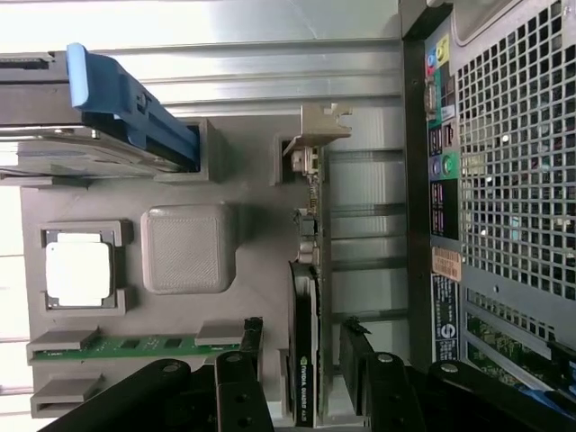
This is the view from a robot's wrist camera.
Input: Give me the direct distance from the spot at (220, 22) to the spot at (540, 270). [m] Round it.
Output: around 0.25 meters
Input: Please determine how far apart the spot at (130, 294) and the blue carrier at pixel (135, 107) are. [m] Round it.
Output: around 0.17 meters
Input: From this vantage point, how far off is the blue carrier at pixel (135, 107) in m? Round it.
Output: around 0.12 meters
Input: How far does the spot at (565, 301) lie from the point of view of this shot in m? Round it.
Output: around 0.13 meters
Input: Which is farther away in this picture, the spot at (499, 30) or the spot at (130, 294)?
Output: the spot at (130, 294)
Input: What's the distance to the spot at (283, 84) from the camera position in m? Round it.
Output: around 0.26 meters
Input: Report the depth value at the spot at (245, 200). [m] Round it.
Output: around 0.25 meters
